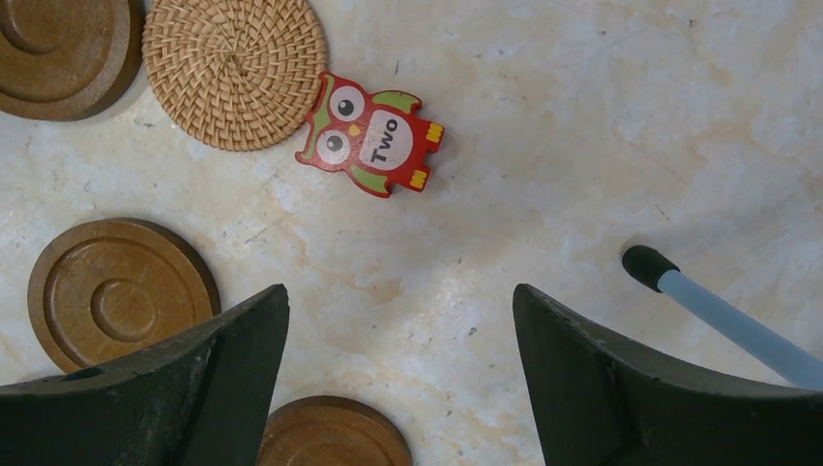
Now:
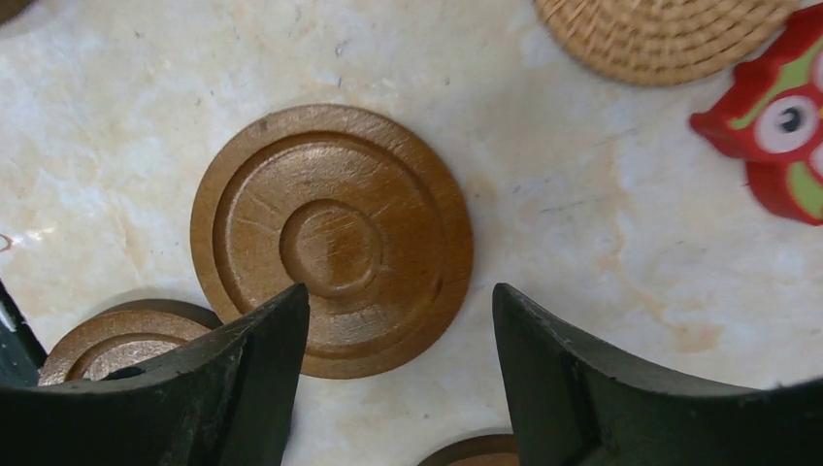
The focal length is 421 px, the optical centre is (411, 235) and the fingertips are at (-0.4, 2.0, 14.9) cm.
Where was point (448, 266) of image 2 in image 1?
[193, 296]
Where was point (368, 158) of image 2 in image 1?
[119, 247]
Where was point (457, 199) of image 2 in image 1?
[180, 254]
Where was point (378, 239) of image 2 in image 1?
[150, 293]
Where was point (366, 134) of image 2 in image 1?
[108, 234]
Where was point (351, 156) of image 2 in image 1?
[109, 249]
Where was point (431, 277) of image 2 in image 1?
[188, 306]
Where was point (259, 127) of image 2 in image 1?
[49, 250]
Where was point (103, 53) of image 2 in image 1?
out of view
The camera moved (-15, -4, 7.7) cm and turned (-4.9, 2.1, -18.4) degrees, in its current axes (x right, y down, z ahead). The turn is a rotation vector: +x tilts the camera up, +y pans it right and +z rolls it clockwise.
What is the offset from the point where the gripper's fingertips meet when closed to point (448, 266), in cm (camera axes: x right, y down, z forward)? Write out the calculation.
Match in image 1: (193, 296)
Lens distortion: small
Corrected for the turn = (193, 296) rotated by (4.9, -2.1, 18.4) degrees = (171, 186)
Disparity in x = 171 - 448 = -277 px
Pixels from centre = 171 - 411 = -240 px
Depth = (focal length * move right - pixels from centre * move ahead) / disparity = (421 * (-15) - (-240) * 7.7) / (-277) = (-6315 - (-1848)) / (-277) = -4467 / (-277) = 16.1 cm
Right of the camera = (x - centre x) * depth / focal length = (448 - 411) * 16.1 / 421 = 1.4 cm
Down from the camera = (y - centre y) * depth / focal length = (266 - 235) * 16.1 / 421 = 1.2 cm
Offset = (right, down, depth) - fingertips = (1.4, 1.2, 16.1) - (-0.4, 2.0, 14.9) = (1.8, -0.8, 1.2) cm
Between the fingers? maybe
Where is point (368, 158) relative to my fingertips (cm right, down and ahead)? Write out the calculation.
Match in image 1: (119, 247)
Lens distortion: small
Corrected for the turn = (119, 247) rotated by (4.9, -2.1, 18.4) degrees = (110, 113)
Disparity in x = 110 - 368 = -258 px
Pixels from centre = 110 - 411 = -301 px
Depth = (focal length * move right - pixels from centre * move ahead) / disparity = (421 * (-15) - (-301) * 7.7) / (-258) = (-6315 - (-2317.7)) / (-258) = -3997.3 / (-258) = 15.5 cm
Right of the camera = (x - centre x) * depth / focal length = (368 - 411) * 15.5 / 421 = -1.6 cm
Down from the camera = (y - centre y) * depth / focal length = (158 - 235) * 15.5 / 421 = -2.8 cm
Offset = (right, down, depth) - fingertips = (-1.6, -2.8, 15.5) - (-0.4, 2.0, 14.9) = (-1.2, -4.8, 0.6) cm
Between the fingers? no
